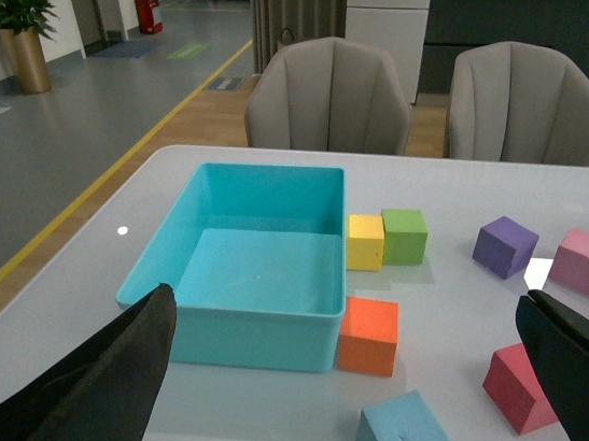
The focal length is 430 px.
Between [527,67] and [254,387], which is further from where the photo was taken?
[527,67]

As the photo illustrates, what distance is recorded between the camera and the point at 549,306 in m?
0.090

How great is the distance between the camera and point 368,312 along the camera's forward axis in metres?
0.480

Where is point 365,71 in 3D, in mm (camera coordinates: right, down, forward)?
(175, -366, 1042)

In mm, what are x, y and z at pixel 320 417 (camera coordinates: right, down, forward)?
(27, 202, 442)

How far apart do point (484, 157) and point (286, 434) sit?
93.7 cm

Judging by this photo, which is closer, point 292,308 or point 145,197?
point 292,308

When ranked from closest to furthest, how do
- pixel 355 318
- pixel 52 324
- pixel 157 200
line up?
pixel 355 318 < pixel 52 324 < pixel 157 200

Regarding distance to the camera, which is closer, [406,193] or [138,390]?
[138,390]

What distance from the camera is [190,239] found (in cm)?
64.7

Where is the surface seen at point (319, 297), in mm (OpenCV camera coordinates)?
(34, 104, 582)

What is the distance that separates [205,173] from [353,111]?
534 mm

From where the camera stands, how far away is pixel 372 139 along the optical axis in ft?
3.608

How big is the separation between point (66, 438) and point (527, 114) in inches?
48.76

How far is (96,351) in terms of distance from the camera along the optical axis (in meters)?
0.076

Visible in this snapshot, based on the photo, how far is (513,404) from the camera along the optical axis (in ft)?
1.384

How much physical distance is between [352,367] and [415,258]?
0.700 feet

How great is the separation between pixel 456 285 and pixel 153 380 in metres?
0.576

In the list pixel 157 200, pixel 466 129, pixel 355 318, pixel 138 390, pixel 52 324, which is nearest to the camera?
pixel 138 390

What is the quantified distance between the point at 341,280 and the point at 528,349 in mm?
368

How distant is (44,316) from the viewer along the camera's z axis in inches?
22.25

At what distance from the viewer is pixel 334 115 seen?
1.112m

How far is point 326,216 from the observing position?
2.360ft
